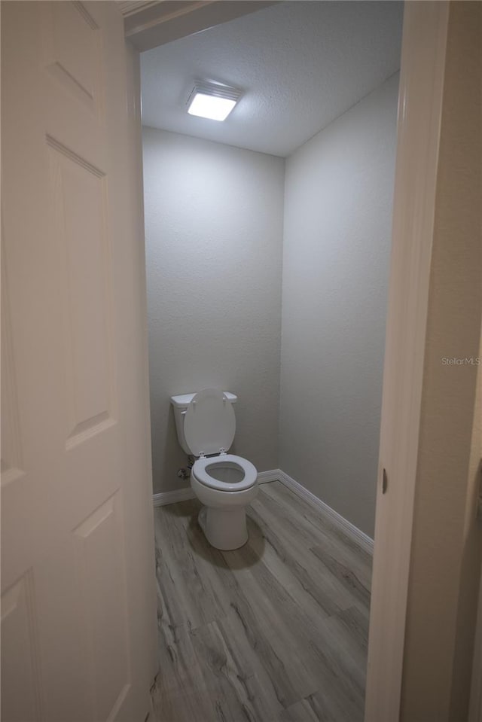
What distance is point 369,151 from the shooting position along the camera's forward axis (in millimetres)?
1734

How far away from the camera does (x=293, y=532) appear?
203cm

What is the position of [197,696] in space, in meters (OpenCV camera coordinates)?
(-0.15, 1.17, 1.16)

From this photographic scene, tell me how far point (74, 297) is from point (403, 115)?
2.74 feet

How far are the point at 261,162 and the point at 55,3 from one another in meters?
1.93

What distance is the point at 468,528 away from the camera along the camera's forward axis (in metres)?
0.80

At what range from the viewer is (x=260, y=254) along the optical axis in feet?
8.00

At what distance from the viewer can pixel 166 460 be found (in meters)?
2.36

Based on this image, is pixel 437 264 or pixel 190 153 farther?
pixel 190 153

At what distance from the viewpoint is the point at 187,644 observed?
1.34 m

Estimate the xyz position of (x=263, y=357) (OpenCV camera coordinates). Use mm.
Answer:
(171, -29, 2559)

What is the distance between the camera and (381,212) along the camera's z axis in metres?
1.68

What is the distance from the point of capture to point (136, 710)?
1007 millimetres

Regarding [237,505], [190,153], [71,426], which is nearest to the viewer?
[71,426]

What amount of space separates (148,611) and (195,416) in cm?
116

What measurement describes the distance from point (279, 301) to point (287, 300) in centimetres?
7

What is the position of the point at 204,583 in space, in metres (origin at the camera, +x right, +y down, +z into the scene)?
(-0.18, 1.10, 1.64)

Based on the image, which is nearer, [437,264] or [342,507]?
[437,264]

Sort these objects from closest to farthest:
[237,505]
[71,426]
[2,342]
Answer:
[2,342] < [71,426] < [237,505]

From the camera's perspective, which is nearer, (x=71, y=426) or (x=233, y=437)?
(x=71, y=426)

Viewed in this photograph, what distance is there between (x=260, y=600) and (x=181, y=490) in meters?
1.03

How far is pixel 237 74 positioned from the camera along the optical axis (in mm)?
1530

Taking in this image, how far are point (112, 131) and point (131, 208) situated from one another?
182mm
